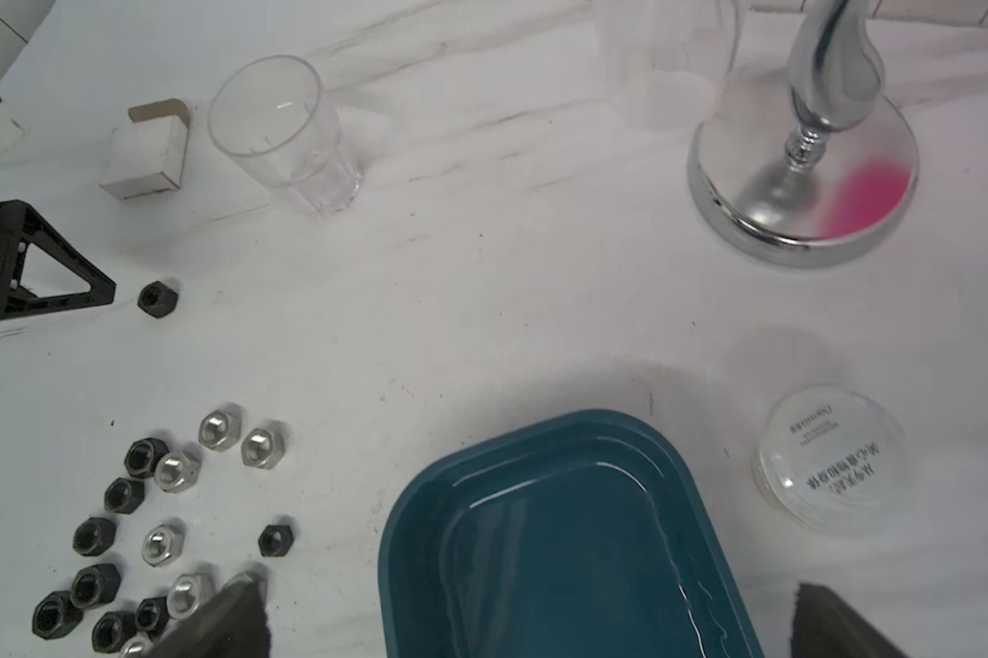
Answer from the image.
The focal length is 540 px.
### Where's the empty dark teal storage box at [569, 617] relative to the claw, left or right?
Right

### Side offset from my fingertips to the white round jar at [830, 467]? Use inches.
5.8 inches to the right

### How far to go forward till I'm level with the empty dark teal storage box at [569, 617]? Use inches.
Approx. 5.4 inches

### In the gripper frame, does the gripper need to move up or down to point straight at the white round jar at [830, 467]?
Down

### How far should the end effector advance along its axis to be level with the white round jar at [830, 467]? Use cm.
Approx. 14.4 centimeters

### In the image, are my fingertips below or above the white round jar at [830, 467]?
Below

